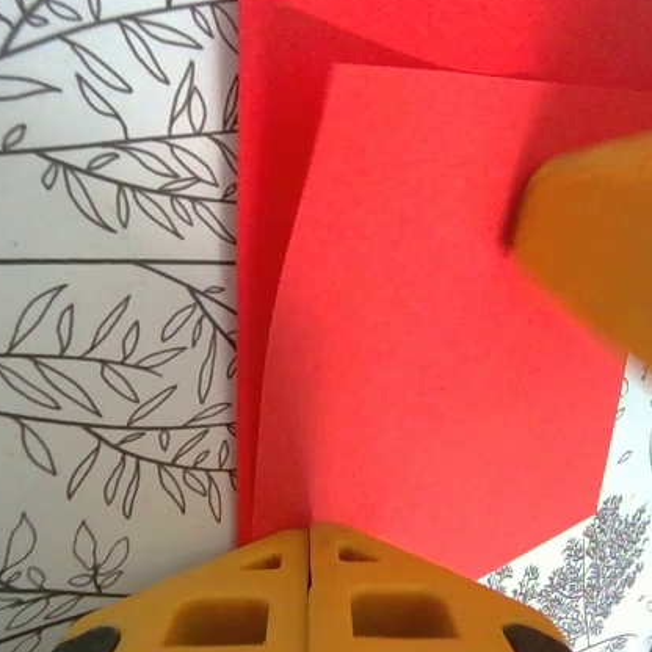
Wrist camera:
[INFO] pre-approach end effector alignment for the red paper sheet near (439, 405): 21 millimetres right, 17 millimetres up
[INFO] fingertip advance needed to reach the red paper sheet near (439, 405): 16 millimetres
